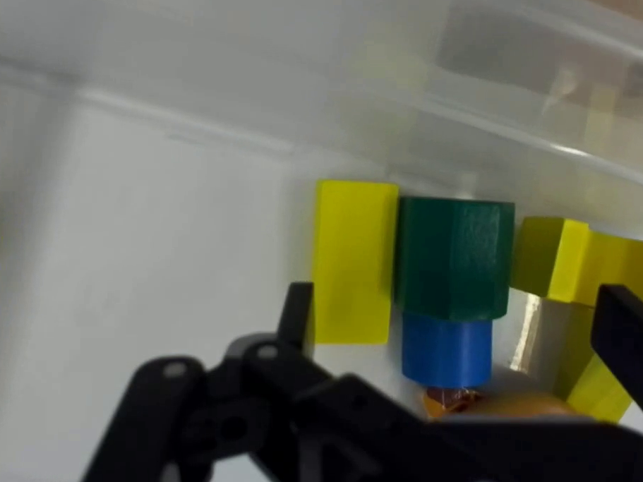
Quick check: how far is the blue block seen at (447,350) from the spot at (517,336) in centimeters?
4.4 cm

Who's closer to the camera, the dark green block seen at (458,259) or the spot at (481,395)?
The dark green block seen at (458,259)

Camera-to-blue block seen at (447,350) range in centimeters?
18.9 cm

